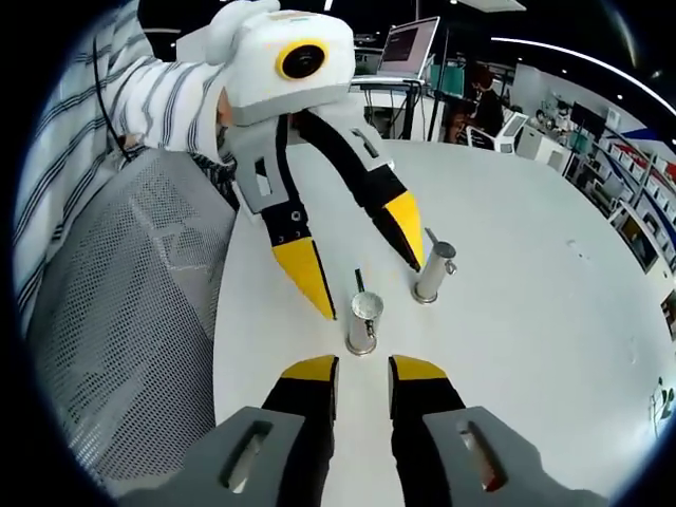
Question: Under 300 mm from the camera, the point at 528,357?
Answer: yes

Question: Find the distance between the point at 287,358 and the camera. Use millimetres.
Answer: roughly 167 mm

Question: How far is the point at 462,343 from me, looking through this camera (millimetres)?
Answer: roughly 177 mm

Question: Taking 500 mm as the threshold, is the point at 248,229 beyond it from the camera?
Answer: no

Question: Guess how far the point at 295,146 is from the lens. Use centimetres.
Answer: roughly 49.3 cm

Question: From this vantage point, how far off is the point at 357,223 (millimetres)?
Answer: roughly 286 mm

